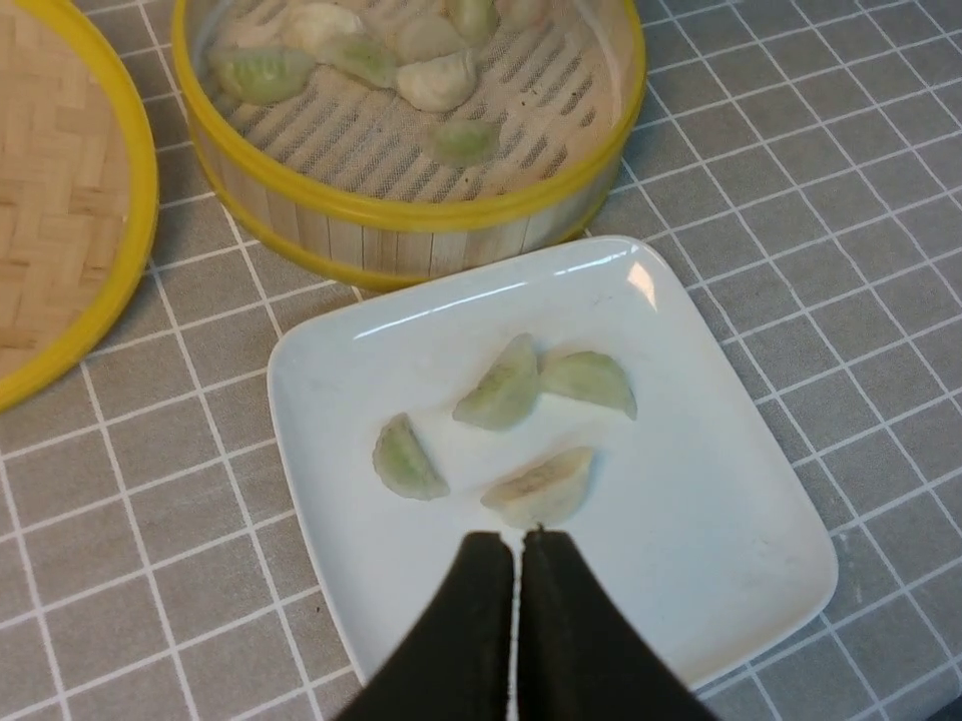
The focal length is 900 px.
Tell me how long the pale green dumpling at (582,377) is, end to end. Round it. 5 centimetres
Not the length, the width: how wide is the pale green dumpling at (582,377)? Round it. 3 centimetres
